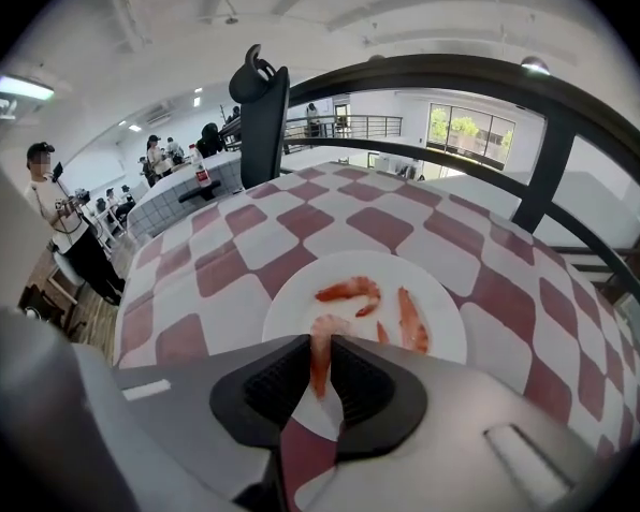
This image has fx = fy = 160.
What's the camera's distance to the red-and-white checked table located at [299, 223]?
A) 754 millimetres
B) 229 millimetres
C) 416 millimetres
D) 126 millimetres
=> B
Need the closer of the point at [281, 230] and the white plate located at [450, 322] to the camera.
A) the point at [281, 230]
B) the white plate located at [450, 322]
=> B
Depth of the point at [294, 290] from the viewer?
A) 73 millimetres
B) 253 millimetres
C) 40 millimetres
D) 136 millimetres
=> D
What's farther from the viewpoint: the point at [450, 216] or the point at [201, 200]?
A) the point at [450, 216]
B) the point at [201, 200]
=> B
The point at [359, 234] and the point at [388, 322]: which is further from the camera?
A) the point at [388, 322]
B) the point at [359, 234]
=> B
What's the camera depth reading for the point at [289, 282]?
A) 140 millimetres
B) 81 millimetres
C) 47 millimetres
D) 240 millimetres
=> A
Checking: how far is the red-and-white checked table located at [299, 223] from the white plate located at [450, 322]?
A) 141 millimetres
B) 208 millimetres
=> B
